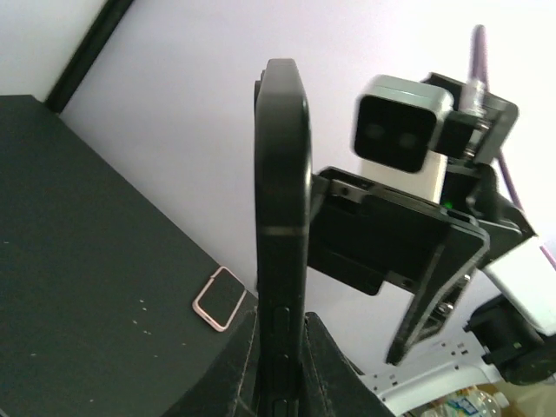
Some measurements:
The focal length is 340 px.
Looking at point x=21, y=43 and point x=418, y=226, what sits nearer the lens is point x=418, y=226.
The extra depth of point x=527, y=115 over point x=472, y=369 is seven inches.
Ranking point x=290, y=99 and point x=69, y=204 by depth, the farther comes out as point x=69, y=204.
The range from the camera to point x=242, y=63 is twenty-six inches.
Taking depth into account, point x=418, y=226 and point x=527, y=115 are twenty-three inches apart.
